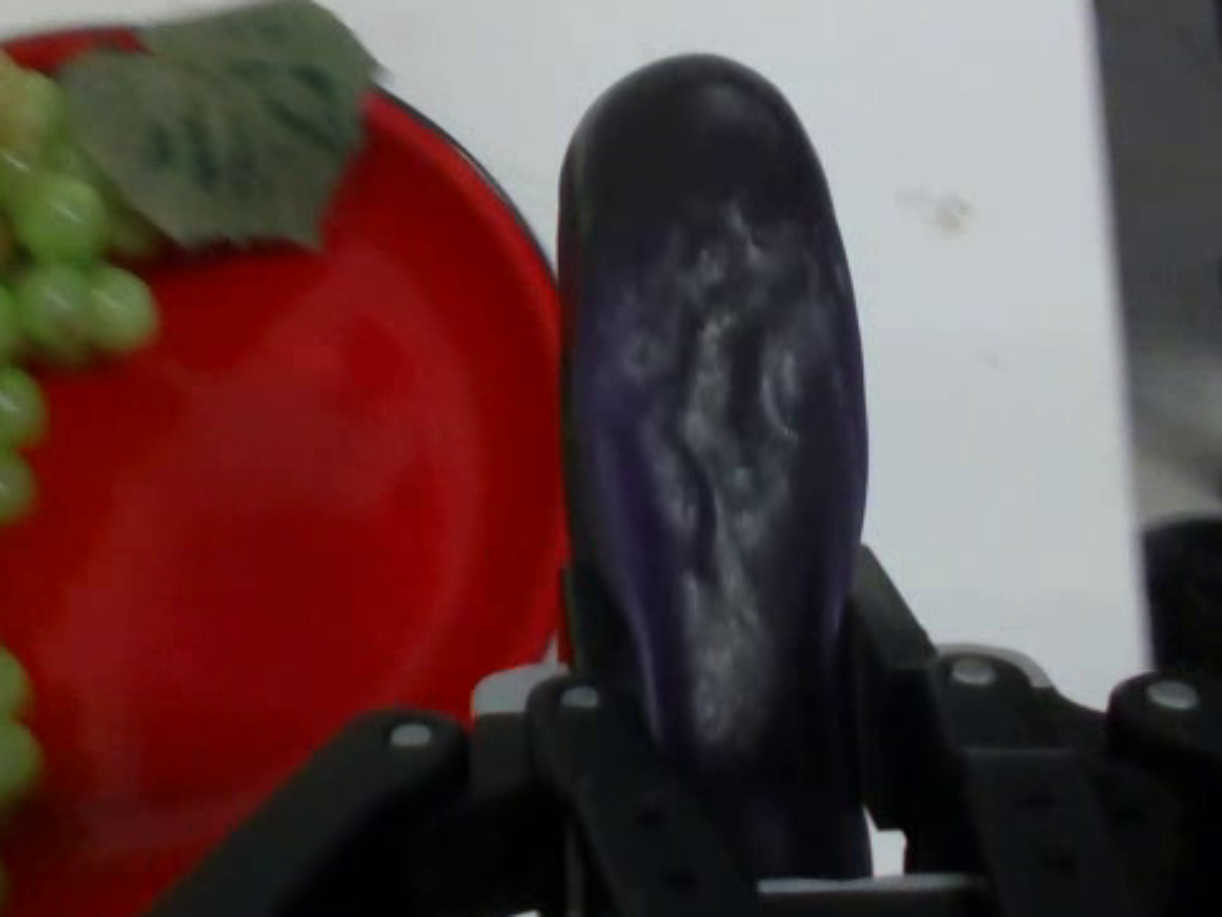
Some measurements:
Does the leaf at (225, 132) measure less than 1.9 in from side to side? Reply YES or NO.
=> NO
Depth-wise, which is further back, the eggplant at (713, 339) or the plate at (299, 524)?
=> the plate
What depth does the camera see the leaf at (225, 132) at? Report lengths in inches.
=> 15.3 in
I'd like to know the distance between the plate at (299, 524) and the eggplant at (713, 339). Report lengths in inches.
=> 9.6 in
